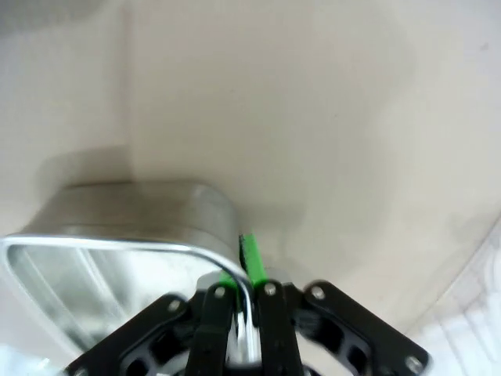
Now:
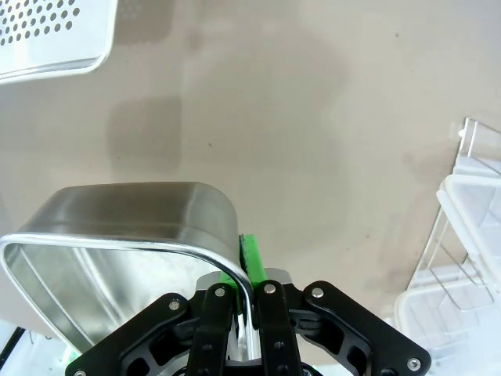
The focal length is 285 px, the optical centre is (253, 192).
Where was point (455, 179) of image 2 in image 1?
out of view
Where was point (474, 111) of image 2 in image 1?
out of view
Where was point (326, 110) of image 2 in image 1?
[351, 151]
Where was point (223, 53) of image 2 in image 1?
[160, 44]
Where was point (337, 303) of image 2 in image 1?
on the gripper
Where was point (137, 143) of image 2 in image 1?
[45, 195]
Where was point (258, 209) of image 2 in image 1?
hidden
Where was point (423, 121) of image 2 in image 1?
[486, 167]
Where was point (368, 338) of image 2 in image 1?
on the gripper
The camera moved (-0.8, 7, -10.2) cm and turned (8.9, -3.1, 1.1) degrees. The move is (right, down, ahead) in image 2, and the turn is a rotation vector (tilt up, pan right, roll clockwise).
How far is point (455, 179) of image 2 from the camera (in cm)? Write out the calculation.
Match in image 1: out of view, so can't triangulate
Depth ≈ 22.3 cm
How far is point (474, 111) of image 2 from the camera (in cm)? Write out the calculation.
Match in image 1: out of view, so can't triangulate
Depth ≈ 22.5 cm
